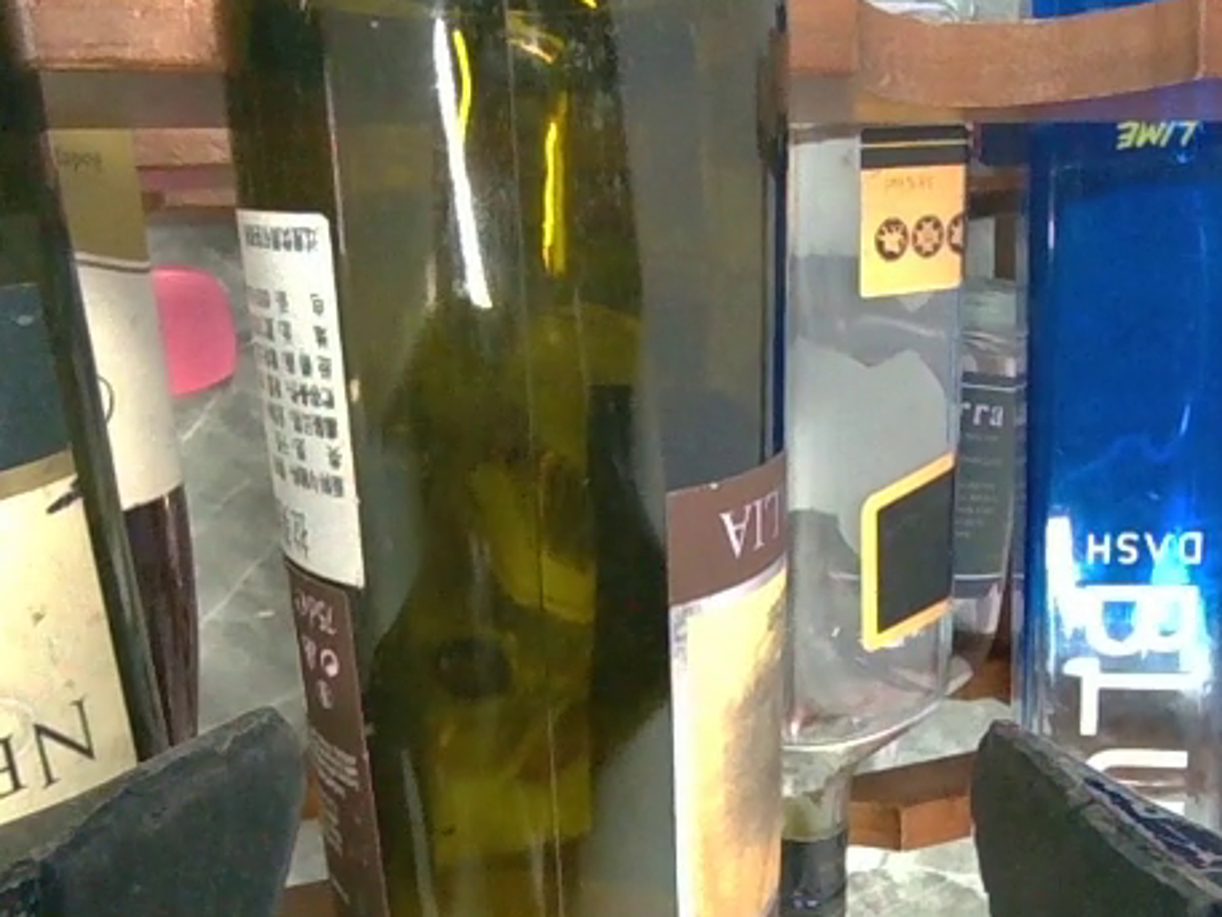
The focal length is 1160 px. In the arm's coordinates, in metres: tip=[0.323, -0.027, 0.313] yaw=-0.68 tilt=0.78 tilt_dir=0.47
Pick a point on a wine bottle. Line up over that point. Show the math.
Wine bottle: pixel (504, 108)
Spot straight below the gripper: (627, 730)
Offset right in the picture ≈ -0.016 m
Offset up in the picture ≈ 0.074 m
Picture right, in the arm's axes = (cos(yaw), sin(yaw)) = (cos(-0.68), sin(-0.68)) = (0.778, -0.629)
Picture up, in the arm's axes = (-sin(yaw), cos(yaw)) = (0.629, 0.778)
Move = offset right × picture right + offset up × picture up = -0.016 × (0.778, -0.629) + 0.074 × (0.629, 0.778) = (0.034, 0.068) m
New position = tip + move = (0.323, -0.027) + (0.034, 0.068) = (0.357, 0.041) m
Length of the move = √(0.034² + 0.068²) = 0.076 m
Lined up to begin with (within 0.02 m)? 0.076 ≥ 0.02, so no
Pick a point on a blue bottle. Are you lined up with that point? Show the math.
Blue bottle: pixel (1151, 191)
Spot straight below the gripper: (627, 730)
Offset right in the picture ≈ 0.176 m
Offset up in the picture ≈ 0.093 m
Picture right, in the arm's axes = (cos(yaw), sin(yaw)) = (cos(-0.68), sin(-0.68)) = (0.778, -0.629)
Picture up, in the arm's axes = (-sin(yaw), cos(yaw)) = (0.629, 0.778)
Move = offset right × picture right + offset up × picture up = 0.176 × (0.778, -0.629) + 0.093 × (0.629, 0.778) = (0.195, -0.038) m
New position = tip + move = (0.323, -0.027) + (0.195, -0.038) = (0.518, -0.065) m
Length of the move = √(0.195² + (-0.038)²) = 0.199 m
Lined up (within 0.02 m)? 0.199 ≥ 0.02, so no
